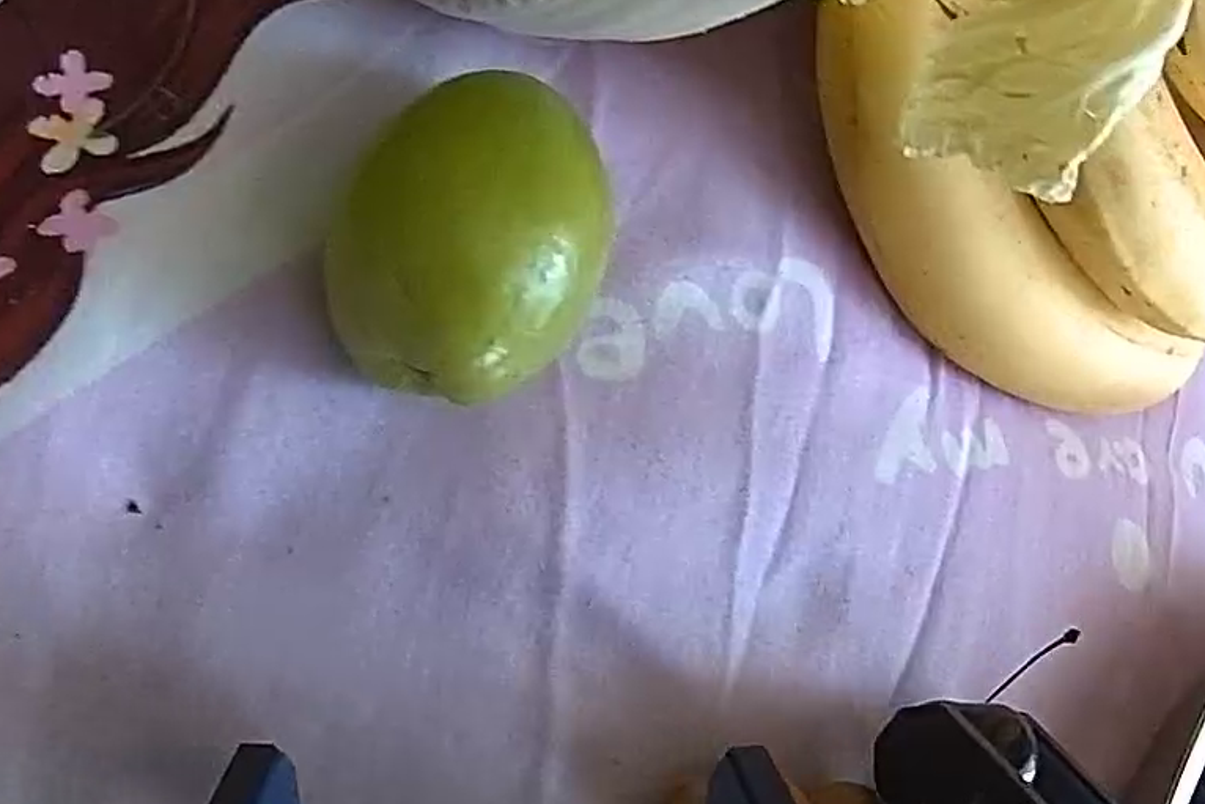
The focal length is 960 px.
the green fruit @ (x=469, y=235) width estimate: 3.9 centimeters
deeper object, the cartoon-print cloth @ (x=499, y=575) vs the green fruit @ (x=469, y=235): the cartoon-print cloth
